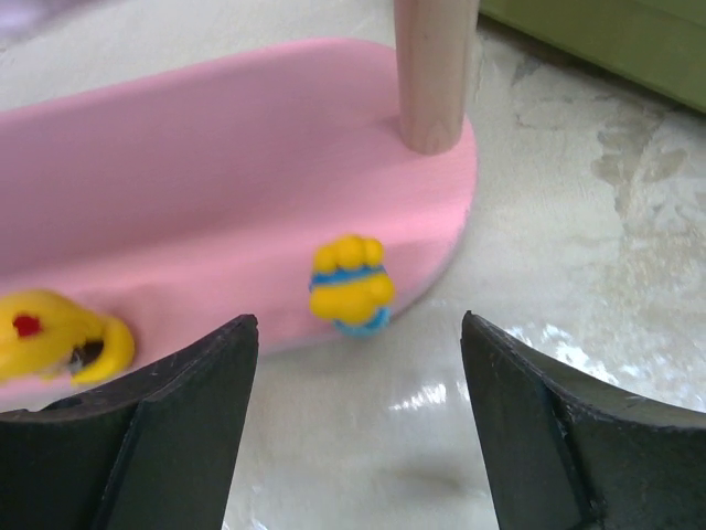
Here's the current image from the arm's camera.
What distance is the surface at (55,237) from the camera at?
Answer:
0.220 m
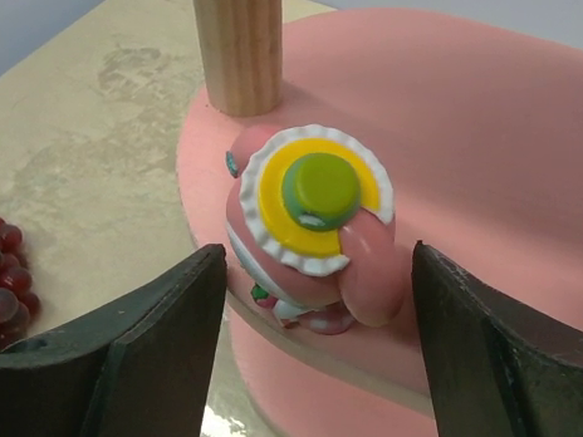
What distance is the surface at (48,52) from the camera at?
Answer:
0.512 m
